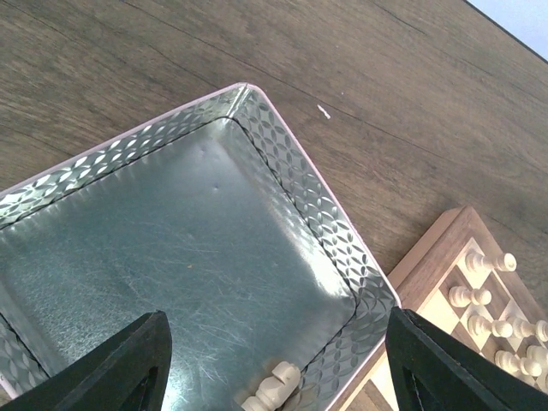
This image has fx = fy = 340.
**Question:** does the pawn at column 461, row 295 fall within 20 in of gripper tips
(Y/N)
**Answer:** Y.

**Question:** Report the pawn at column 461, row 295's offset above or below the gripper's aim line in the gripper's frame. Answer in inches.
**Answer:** Down 3.6 in.

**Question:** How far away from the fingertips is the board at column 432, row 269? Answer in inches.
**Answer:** 7.8 in.

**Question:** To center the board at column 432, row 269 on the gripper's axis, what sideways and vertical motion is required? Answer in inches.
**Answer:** Right 4.6 in, down 3.0 in.

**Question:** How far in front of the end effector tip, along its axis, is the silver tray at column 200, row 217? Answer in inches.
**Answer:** 4.7 in.

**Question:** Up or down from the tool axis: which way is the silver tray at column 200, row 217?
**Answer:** Down.

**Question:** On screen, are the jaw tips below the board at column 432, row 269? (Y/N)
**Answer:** Y.

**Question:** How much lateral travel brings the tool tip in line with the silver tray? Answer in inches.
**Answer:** Left 2.0 in.

